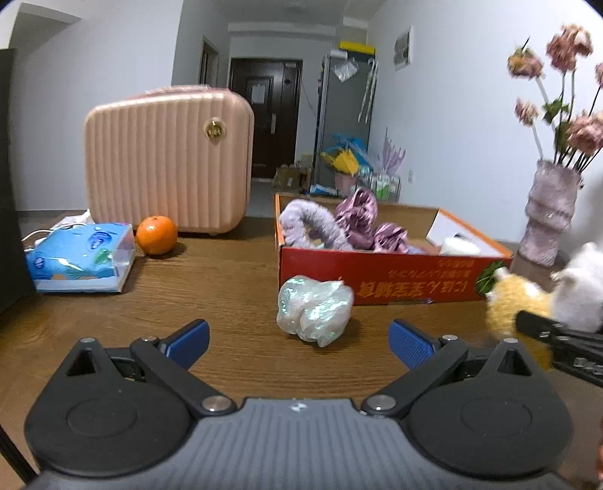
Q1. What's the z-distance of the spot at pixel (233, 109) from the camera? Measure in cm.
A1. 36.0 centimetres

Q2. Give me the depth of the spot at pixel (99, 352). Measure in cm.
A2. 7.3 centimetres

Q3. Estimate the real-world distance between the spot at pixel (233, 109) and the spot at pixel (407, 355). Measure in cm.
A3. 37.9 centimetres

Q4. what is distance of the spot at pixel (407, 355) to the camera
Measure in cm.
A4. 11.5 centimetres

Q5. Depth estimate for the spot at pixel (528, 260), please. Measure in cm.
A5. 49.6 centimetres

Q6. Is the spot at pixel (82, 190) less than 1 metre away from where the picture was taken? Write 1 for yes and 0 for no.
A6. 0

